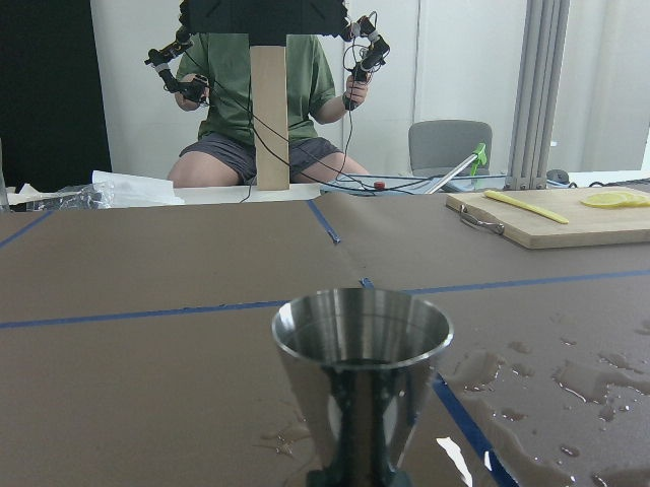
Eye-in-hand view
### How far away from the viewer does point [571, 462] sit?
Point [571, 462] sits 0.8 ft from the camera.

### What's the spatial distance between point [257, 93] and point [42, 434]?
Measured in 3D, the distance from point [257, 93] to point [42, 434] is 3.8 ft.

### From the camera's point of view, is point [228, 148] or point [257, 93] farther away?
Checking point [257, 93] against point [228, 148], the farther from the camera turns out to be point [228, 148].

### Point [461, 36] and point [42, 434]: which of them is farther from the lens?
Of point [461, 36] and point [42, 434], the one farther from the camera is point [461, 36].

### Depth reading at point [549, 32]?
The camera sees point [549, 32] at a depth of 2.5 ft.

### Looking at this photo, what's the depth of point [406, 46]?
The z-distance from the camera to point [406, 46] is 8.5 ft.

### If you measured straight from point [461, 36] to point [549, 32] with a ruler, what would you get?
From point [461, 36] to point [549, 32] it is 6.9 ft.

